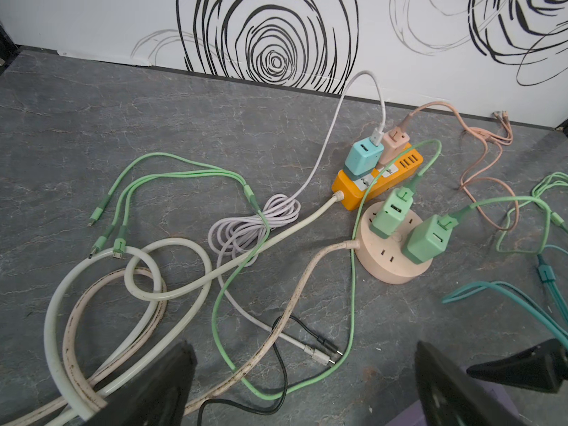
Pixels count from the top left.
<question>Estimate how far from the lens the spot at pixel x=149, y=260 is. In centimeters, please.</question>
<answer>25.4 cm</answer>
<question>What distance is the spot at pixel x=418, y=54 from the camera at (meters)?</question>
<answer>0.447 m</answer>
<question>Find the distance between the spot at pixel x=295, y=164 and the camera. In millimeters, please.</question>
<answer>366 mm</answer>
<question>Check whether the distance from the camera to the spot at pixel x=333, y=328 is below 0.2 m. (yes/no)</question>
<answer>no</answer>
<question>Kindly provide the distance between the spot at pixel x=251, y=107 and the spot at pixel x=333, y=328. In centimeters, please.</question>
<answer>34.5 cm</answer>
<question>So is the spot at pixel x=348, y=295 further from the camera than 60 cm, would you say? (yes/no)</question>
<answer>no</answer>
